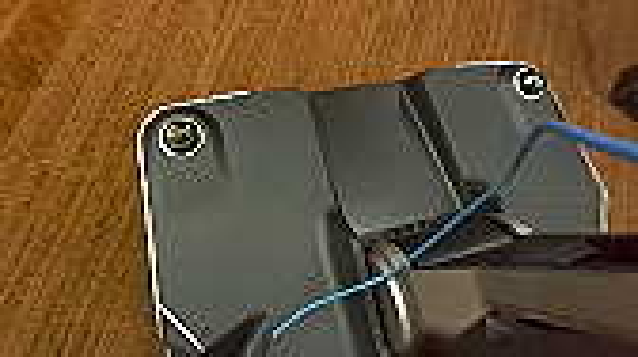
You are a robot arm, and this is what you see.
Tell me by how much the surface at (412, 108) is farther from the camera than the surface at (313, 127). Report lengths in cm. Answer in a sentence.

From the camera, the surface at (412, 108) is more distant than the surface at (313, 127) by 7.4 cm.

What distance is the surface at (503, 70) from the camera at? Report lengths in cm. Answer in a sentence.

Looking through the camera, the surface at (503, 70) is about 57.1 cm away.

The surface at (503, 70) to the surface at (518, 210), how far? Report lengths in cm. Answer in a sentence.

The real-world distance between the surface at (503, 70) and the surface at (518, 210) is approximately 23.8 cm.

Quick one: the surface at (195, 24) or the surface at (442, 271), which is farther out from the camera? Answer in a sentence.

Of the surface at (442, 271) and the surface at (195, 24), the more distant from the viewpoint is the surface at (195, 24).

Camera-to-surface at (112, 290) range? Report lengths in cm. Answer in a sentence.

The z-distance from the camera to the surface at (112, 290) is 63.3 cm.

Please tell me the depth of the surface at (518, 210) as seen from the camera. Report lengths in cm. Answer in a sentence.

The z-distance from the camera to the surface at (518, 210) is 50.1 cm.

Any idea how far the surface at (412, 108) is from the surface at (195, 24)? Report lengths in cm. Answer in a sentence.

The actual distance between the surface at (412, 108) and the surface at (195, 24) is close to 53.1 cm.

